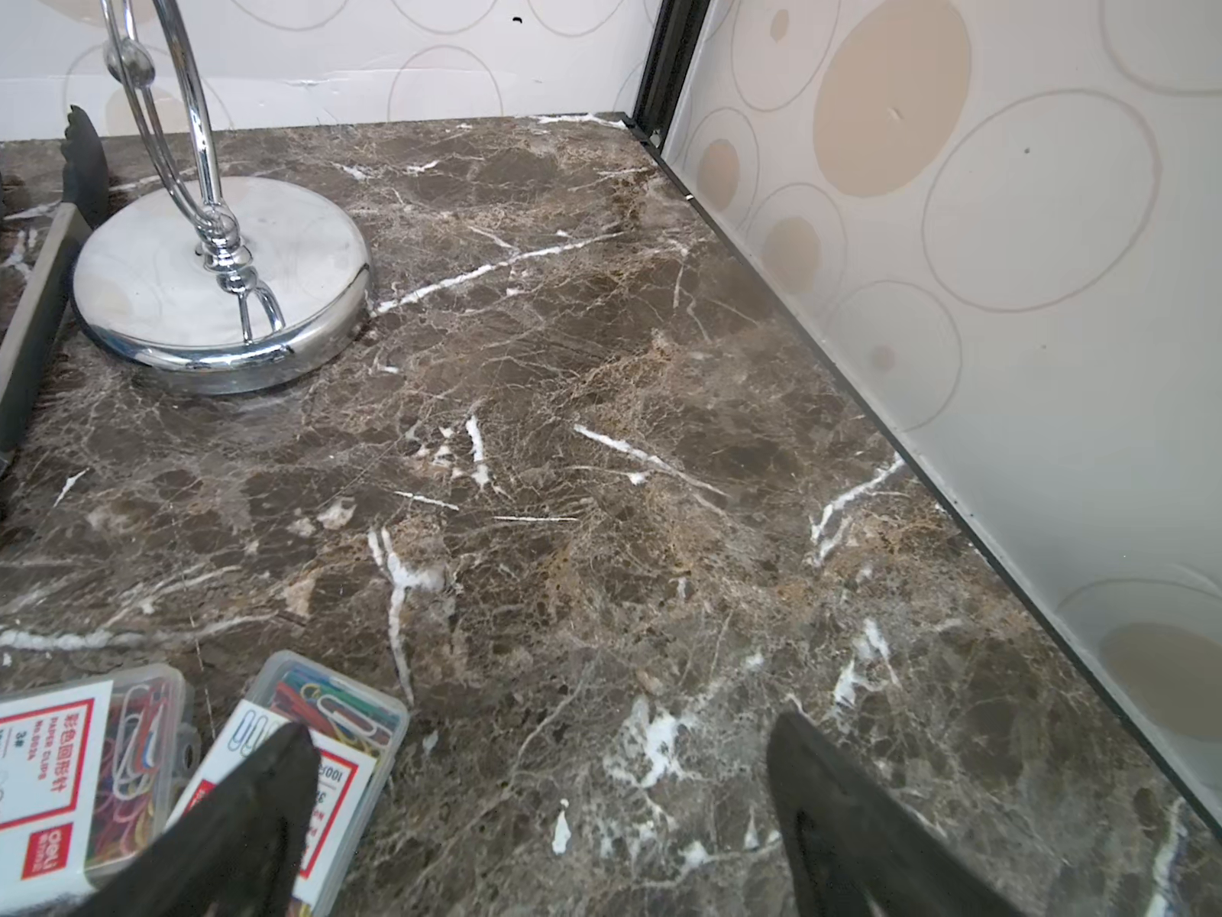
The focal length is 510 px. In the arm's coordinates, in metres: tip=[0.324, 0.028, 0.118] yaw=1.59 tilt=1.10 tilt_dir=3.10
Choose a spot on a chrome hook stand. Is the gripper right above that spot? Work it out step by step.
Chrome hook stand: at (150, 313)
Spot straight below the gripper: (508, 801)
Error right in the picture ≈ -0.184 m
Error up in the picture ≈ 0.180 m
Picture right, in the arm's axes = (cos(yaw), sin(yaw)) = (cos(1.59), sin(1.59)) = (-0.019, 1.000)
Picture up, in the arm's axes = (-sin(yaw), cos(yaw)) = (-1.000, -0.019)
Move = error right × picture right + error up × picture up = -0.184 × (-0.019, 1.000) + 0.180 × (-1.000, -0.019) = (-0.177, -0.187) m
Target = tip + move = (0.324, 0.028) + (-0.177, -0.187) = (0.147, -0.159) m
Distance to move = √((-0.177)² + (-0.187)²) = 0.257 m
Lined up (within 0.02 m)? 0.257 ≥ 0.02, so no
